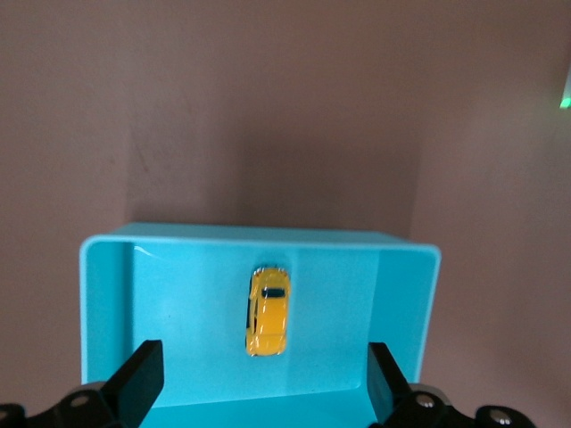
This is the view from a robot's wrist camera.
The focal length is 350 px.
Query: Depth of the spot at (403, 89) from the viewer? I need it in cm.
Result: About 40.1 cm from the camera.
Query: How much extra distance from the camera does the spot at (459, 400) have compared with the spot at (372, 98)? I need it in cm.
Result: About 11.2 cm.
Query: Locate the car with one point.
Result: (268, 310)
